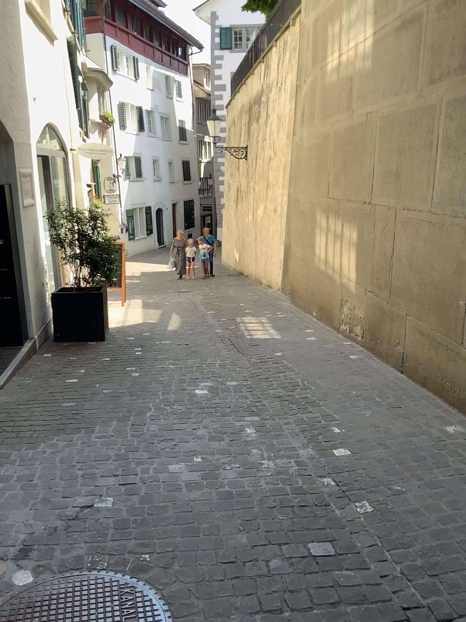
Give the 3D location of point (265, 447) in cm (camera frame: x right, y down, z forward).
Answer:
(21, 89, 361)

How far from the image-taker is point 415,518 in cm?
274

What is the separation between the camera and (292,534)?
265 centimetres

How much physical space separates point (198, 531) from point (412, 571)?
98cm

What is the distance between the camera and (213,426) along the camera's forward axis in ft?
13.0

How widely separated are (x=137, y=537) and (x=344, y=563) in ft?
3.14

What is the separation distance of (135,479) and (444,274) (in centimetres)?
266

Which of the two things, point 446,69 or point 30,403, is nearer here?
point 446,69

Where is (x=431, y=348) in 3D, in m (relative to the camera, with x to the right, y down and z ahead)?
(1.58, 0.30, 4.44)

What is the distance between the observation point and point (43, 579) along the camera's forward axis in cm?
233

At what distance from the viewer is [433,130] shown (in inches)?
169

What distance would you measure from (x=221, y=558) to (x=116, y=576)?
1.50ft

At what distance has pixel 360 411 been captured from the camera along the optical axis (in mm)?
4209

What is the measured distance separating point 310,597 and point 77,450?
1.87 m

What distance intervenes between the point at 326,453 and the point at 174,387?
5.63 feet

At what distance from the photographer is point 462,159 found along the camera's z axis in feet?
12.6

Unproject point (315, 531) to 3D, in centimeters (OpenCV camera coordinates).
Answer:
(40, 106, 267)

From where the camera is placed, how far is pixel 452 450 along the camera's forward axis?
3.43 m

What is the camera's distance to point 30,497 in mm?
2965
